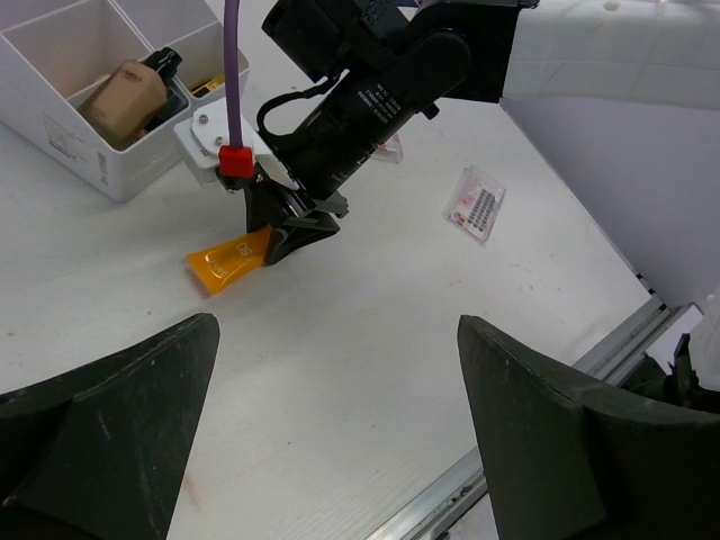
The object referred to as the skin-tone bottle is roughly 95 mm long.
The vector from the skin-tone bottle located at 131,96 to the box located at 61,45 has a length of 76 mm.
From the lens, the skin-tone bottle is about 348 mm away.
